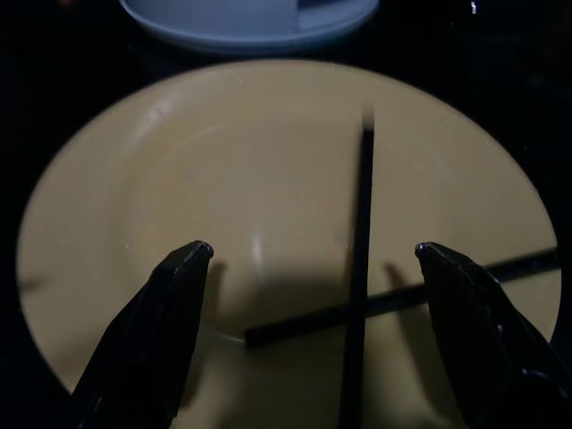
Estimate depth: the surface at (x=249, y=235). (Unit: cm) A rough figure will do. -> Estimated at 16 centimeters.
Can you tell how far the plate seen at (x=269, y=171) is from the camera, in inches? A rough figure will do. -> It's 8 inches away.
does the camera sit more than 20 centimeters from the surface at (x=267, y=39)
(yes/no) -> yes
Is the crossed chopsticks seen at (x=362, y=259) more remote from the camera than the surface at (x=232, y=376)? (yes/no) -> yes
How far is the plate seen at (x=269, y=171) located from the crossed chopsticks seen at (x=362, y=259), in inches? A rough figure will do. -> Best guess: 3 inches.
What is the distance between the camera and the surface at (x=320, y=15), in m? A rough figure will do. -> Roughly 0.29 meters.
